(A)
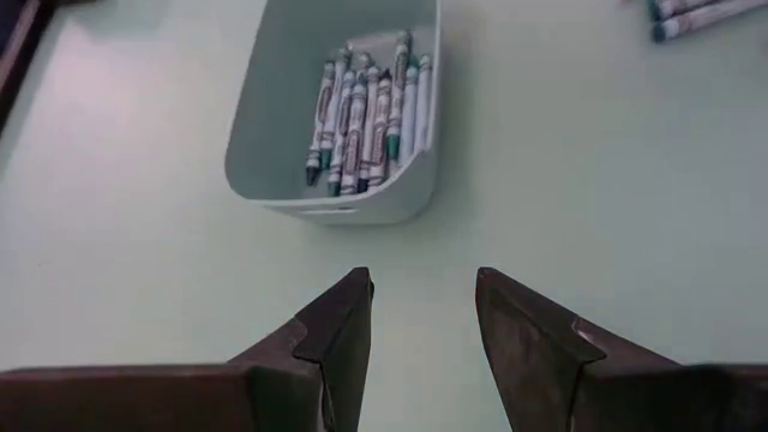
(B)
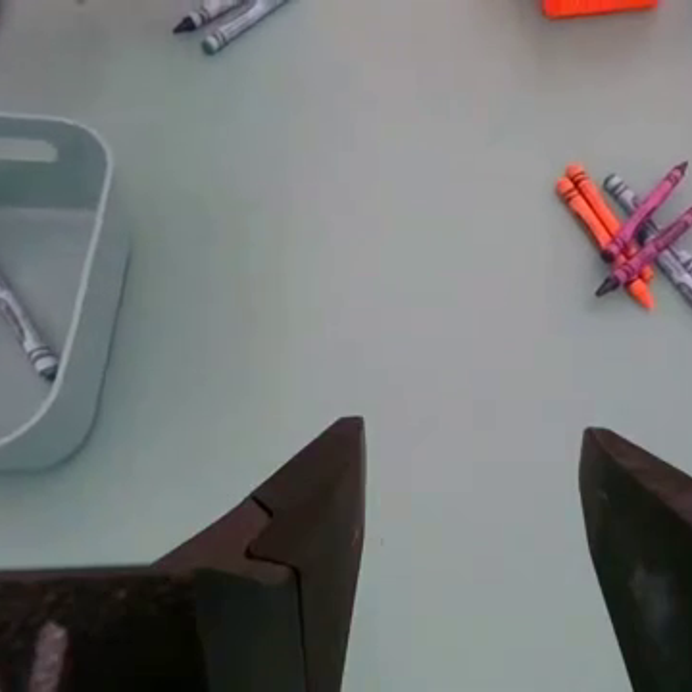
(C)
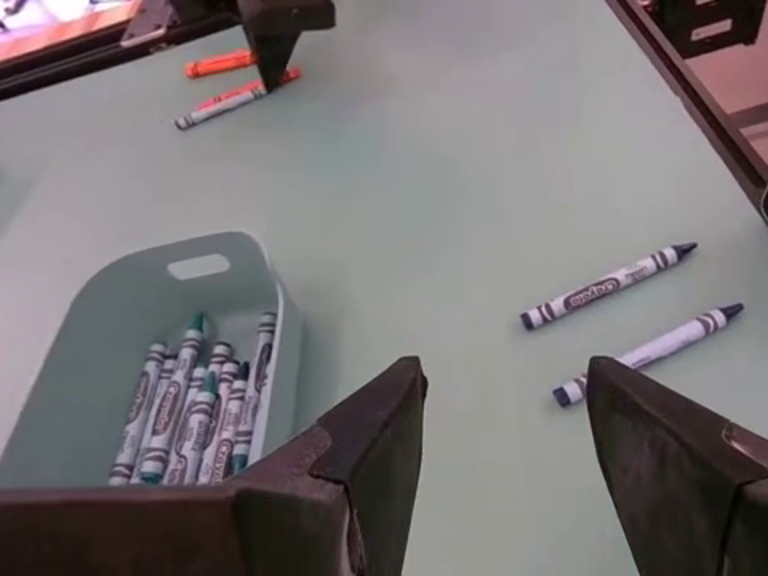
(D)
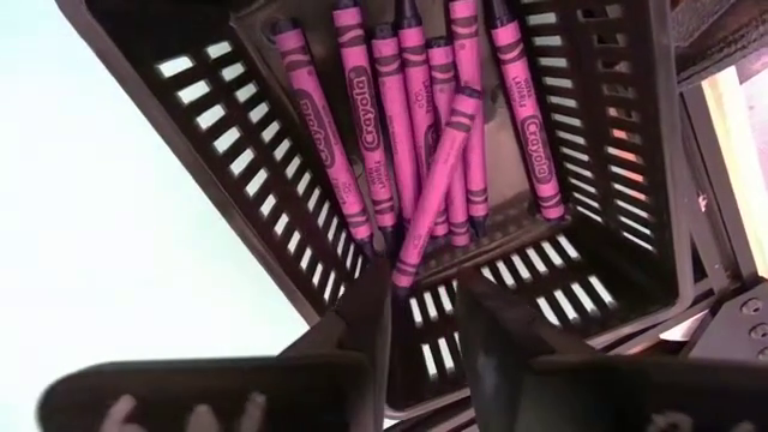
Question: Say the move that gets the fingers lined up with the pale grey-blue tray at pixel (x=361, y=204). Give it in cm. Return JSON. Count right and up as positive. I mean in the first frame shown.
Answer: {"right_cm": -2.2, "up_cm": 0.3}

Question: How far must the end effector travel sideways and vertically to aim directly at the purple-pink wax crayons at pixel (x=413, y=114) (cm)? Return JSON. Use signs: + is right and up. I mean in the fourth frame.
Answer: {"right_cm": -0.2, "up_cm": 4.2}

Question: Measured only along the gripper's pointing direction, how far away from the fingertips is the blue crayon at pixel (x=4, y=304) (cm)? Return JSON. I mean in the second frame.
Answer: {"result_cm": 19.0}

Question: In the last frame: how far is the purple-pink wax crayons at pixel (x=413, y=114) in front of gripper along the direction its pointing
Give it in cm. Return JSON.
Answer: {"result_cm": 3.8}

